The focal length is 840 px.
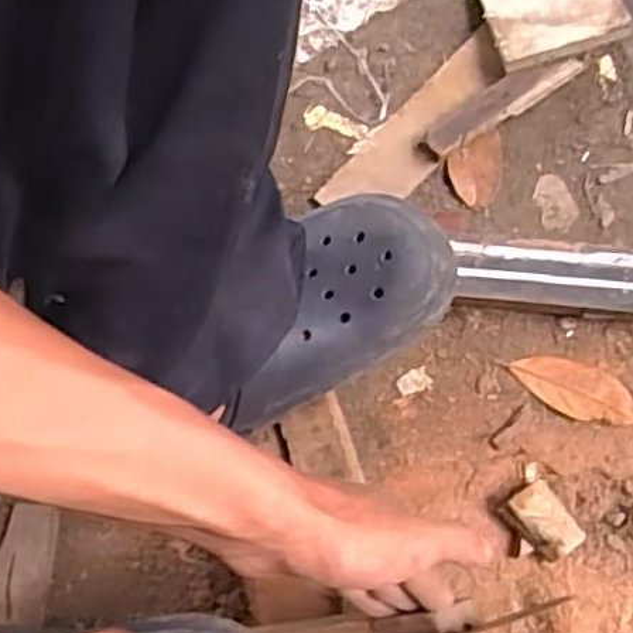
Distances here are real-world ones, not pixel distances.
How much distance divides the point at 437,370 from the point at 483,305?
0.067 metres

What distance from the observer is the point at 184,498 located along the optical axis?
339 millimetres

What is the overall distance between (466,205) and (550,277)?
102mm

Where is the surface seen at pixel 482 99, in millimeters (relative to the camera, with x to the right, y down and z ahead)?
(143, -187, 712)

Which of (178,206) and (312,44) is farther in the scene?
(312,44)

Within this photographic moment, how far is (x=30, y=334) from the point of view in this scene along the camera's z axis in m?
0.307

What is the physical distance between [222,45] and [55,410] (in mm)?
143

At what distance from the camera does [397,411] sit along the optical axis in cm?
67.6

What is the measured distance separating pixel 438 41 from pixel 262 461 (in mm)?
520

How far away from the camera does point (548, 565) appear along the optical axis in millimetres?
645

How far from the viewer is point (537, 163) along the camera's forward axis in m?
0.717

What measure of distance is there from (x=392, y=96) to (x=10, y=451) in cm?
53.6

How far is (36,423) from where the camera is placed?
0.995ft

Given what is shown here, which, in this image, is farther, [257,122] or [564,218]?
[564,218]

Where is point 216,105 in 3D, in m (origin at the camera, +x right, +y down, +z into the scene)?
(-0.039, -0.083, 0.332)

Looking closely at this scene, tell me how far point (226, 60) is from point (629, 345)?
472 millimetres

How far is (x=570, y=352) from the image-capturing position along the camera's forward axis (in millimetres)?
676

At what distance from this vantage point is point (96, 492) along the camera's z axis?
0.326 metres

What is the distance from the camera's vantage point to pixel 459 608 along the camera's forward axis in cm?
47.6

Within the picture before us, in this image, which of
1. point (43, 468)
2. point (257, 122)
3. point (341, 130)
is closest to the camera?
point (43, 468)

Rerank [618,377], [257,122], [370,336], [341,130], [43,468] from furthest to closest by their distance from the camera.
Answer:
[341,130] > [618,377] > [370,336] > [257,122] > [43,468]

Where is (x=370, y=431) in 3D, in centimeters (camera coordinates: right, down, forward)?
(4.4, 9.3, 67.4)

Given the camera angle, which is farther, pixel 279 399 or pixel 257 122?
pixel 279 399
